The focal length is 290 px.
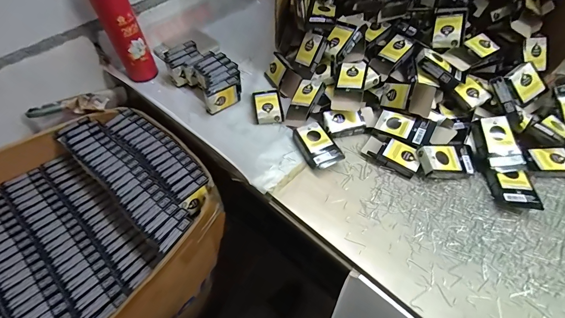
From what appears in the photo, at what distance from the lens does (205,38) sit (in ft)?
2.559

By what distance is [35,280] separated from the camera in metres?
0.481

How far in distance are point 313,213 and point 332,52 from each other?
324mm

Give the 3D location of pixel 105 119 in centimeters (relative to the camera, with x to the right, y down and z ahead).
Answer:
(-38.6, -8.7, 64.0)

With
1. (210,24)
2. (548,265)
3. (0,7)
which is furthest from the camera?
(210,24)

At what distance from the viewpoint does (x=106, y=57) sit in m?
0.667

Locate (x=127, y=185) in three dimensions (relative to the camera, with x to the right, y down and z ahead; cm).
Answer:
(-27.9, 4.8, 52.9)

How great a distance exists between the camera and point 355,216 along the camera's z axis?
46.7cm

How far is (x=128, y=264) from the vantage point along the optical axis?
1.642ft

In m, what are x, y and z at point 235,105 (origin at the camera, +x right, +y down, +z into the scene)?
(-0.100, -0.112, 0.622)

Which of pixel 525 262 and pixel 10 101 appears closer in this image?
pixel 525 262

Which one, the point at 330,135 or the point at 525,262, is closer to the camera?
the point at 525,262

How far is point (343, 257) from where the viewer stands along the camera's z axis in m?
0.436

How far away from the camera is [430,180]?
508mm

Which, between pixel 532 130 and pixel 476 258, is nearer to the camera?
pixel 476 258

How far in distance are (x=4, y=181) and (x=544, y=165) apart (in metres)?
1.009

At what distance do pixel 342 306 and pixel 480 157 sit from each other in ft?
1.144

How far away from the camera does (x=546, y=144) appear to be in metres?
0.528

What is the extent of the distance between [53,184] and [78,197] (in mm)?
68

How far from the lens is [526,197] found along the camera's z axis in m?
0.459

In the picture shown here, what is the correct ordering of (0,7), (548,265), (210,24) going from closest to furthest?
1. (548,265)
2. (0,7)
3. (210,24)

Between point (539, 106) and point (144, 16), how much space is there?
2.864 feet

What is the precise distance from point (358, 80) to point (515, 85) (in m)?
0.306
